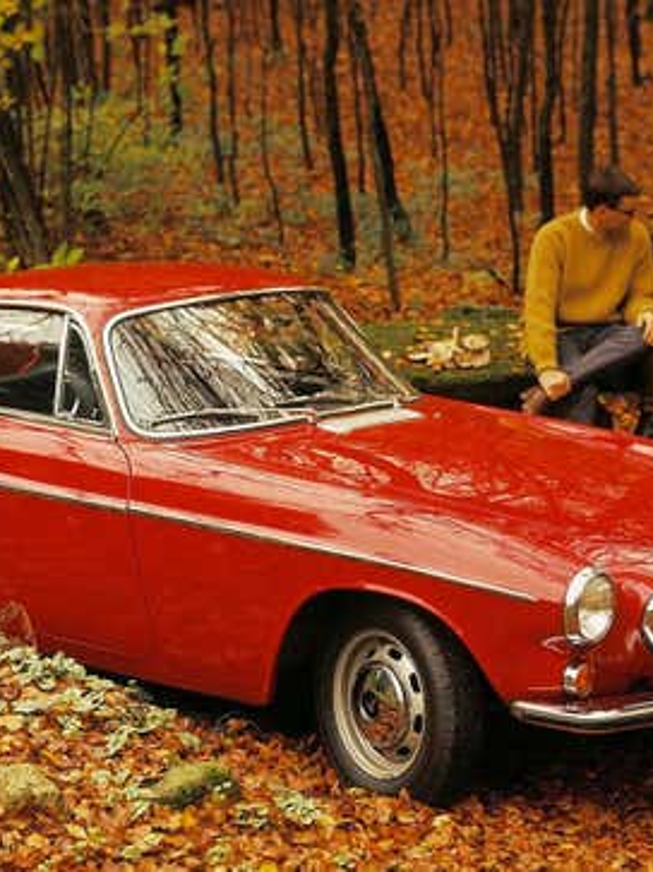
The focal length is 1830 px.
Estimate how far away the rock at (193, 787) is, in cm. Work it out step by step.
Opposite edges: (149, 798), (235, 777)
Actual size ~ 28.0 cm
Size in the image = sqrt((235 - 149)**2 + (798 - 777)**2) = 89 px
Depth = focal length * actual size / size in the image = 1830 * 28.0 / 89 = 575.7 cm
